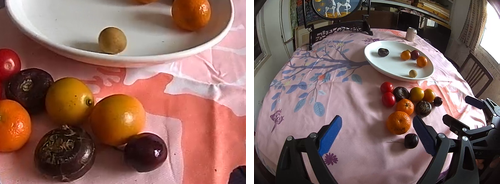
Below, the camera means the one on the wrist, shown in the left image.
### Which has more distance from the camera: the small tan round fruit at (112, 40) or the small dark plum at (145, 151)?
small tan round fruit

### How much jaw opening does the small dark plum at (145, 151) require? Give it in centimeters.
2.7

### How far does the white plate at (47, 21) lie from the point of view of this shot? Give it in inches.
11.2

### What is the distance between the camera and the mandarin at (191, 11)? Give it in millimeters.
269

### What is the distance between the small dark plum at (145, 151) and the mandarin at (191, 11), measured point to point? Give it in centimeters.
16.3

